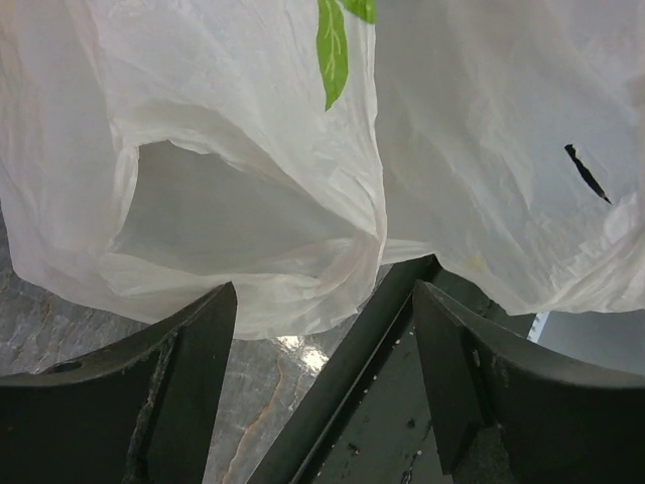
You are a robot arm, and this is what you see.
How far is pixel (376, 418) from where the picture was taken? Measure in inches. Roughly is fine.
11 inches.
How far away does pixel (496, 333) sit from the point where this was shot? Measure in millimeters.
95 millimeters.
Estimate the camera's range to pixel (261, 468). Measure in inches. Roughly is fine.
9 inches.
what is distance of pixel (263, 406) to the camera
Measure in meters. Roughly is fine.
0.24 meters.
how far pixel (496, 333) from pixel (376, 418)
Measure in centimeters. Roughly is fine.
21 centimeters.
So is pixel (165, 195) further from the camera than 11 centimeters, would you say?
Yes.
